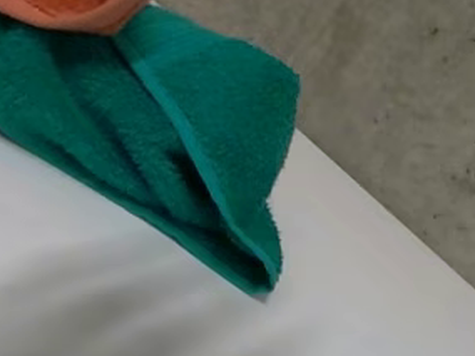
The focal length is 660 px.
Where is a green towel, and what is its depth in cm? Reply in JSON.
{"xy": [168, 114], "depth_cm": 31.3}
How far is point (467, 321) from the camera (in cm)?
49.2
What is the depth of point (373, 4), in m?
0.625
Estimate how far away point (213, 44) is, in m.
0.329
